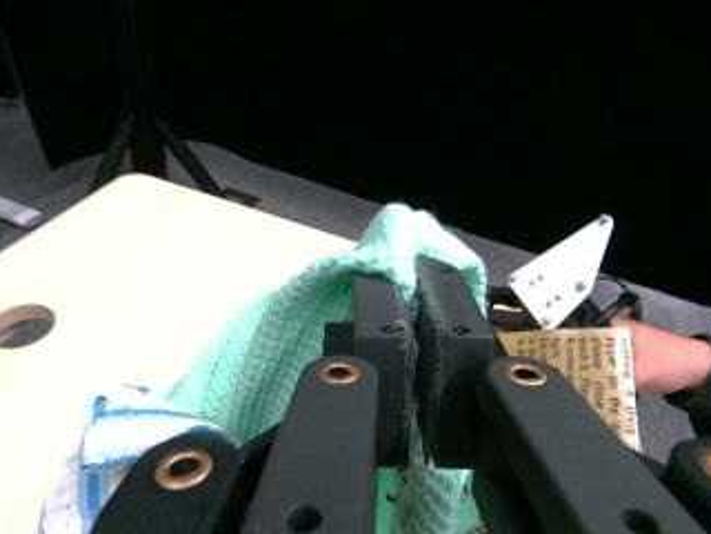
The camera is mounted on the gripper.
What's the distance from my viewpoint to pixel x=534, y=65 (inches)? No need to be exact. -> about 39 inches
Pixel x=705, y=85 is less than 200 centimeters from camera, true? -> yes
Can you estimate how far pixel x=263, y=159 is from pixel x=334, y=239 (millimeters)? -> about 1001 millimeters
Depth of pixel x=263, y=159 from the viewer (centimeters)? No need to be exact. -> about 147 centimeters
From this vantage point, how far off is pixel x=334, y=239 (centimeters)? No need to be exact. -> about 55 centimeters
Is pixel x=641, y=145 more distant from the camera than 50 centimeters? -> yes
